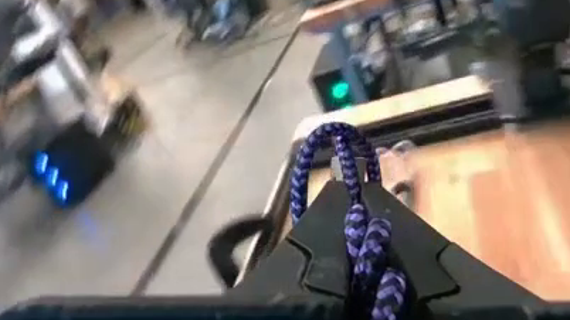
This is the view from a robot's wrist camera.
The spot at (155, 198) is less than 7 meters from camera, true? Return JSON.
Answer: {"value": true}
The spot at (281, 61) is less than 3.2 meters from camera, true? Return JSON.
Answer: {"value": false}
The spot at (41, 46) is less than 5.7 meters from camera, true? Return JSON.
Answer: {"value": true}
